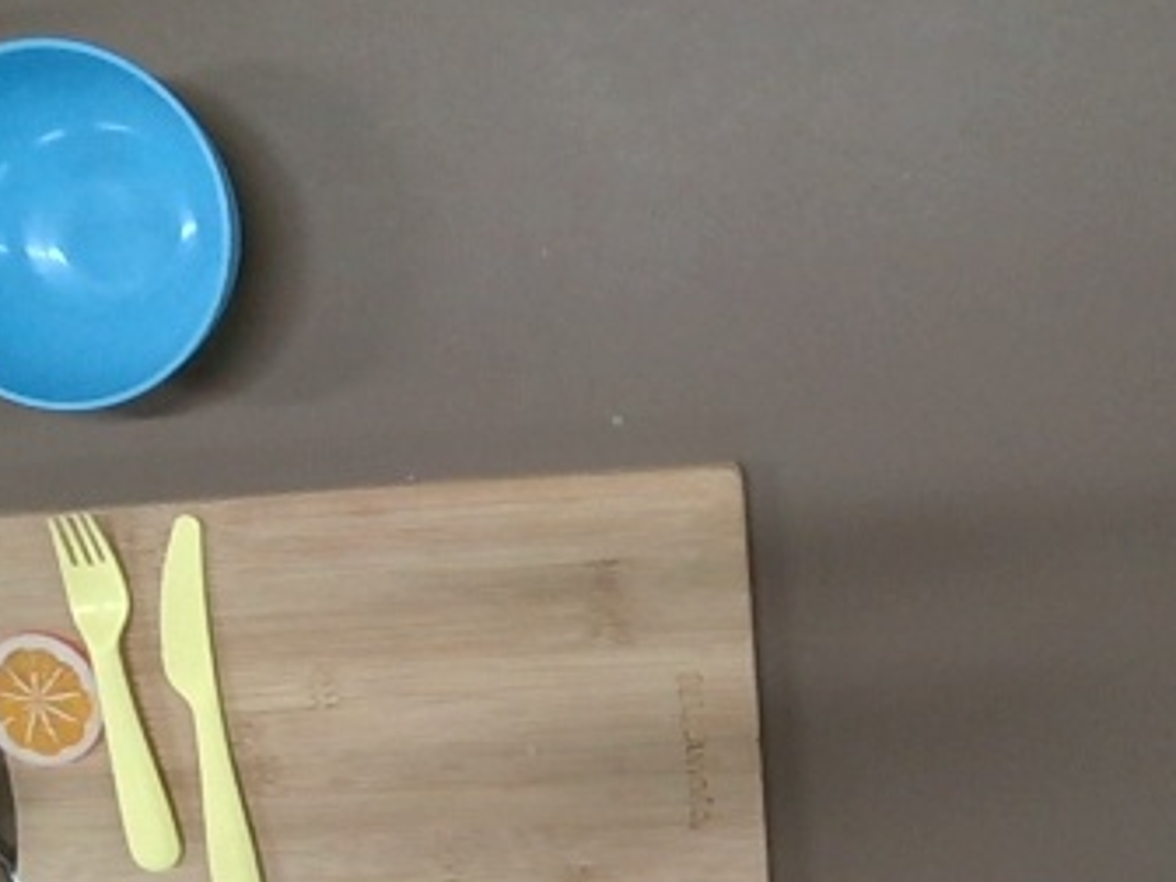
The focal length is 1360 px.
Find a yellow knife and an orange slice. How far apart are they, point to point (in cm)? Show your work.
Yellow knife: pixel (187, 642), depth ≈ 56.7 cm
Orange slice: pixel (33, 684), depth ≈ 57.5 cm
Gap in the image plane ≈ 7.1 cm
Depth gap = 57.5 - 56.7 = 0.8 cm
Straight-line distance = √(gap in the image plane² + depth gap²) = √(7.1² + 0.8²) = 7.1 cm
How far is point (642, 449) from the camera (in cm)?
55.2
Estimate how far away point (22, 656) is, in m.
0.57
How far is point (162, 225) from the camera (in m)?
0.54
